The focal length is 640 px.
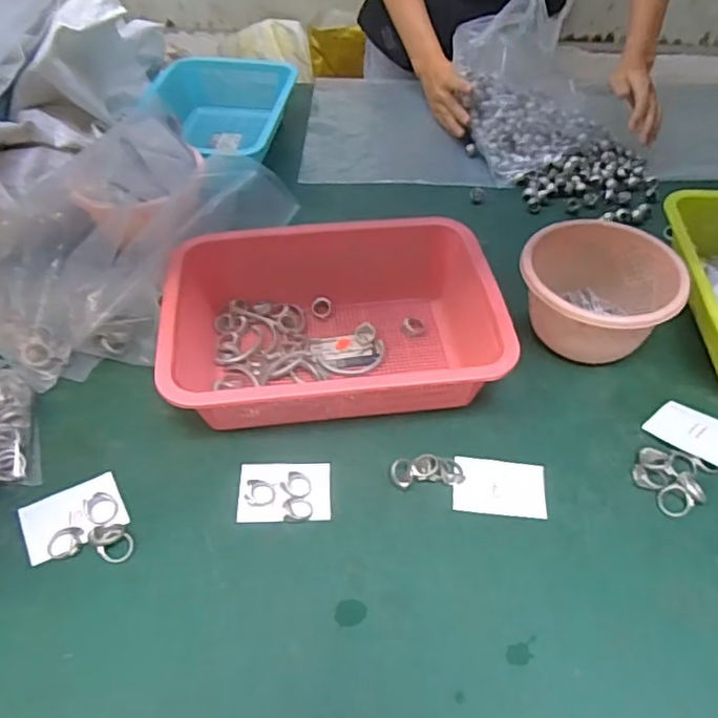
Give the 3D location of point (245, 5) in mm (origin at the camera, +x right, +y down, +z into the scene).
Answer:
(-331, -1025, 1855)

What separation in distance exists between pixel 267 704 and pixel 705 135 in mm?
1038

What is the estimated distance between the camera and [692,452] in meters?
0.55

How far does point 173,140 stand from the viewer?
28.08 inches

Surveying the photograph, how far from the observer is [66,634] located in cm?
45.9

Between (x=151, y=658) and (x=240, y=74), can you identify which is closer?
(x=151, y=658)

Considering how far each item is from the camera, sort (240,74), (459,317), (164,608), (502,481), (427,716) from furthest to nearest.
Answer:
(240,74)
(459,317)
(502,481)
(164,608)
(427,716)

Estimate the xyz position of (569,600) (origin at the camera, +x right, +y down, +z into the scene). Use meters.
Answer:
(0.155, 0.178, 0.470)

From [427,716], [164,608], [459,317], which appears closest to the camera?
[427,716]

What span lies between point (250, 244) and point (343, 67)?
101.8 centimetres

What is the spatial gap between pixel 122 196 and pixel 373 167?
0.35 meters

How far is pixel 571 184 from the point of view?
838 millimetres

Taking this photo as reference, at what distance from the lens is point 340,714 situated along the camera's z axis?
0.42 meters

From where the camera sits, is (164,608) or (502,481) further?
(502,481)

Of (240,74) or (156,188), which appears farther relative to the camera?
(240,74)

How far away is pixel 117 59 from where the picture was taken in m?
0.81

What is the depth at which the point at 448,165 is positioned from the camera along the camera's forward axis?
2.898ft

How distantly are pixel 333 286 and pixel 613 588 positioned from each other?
1.300ft

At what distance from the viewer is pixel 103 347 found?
0.64m

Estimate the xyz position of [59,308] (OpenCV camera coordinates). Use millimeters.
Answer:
(-296, -50, 632)

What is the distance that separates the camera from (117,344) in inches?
25.32

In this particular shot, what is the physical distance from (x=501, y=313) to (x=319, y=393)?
0.18 meters

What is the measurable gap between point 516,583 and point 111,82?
758 millimetres
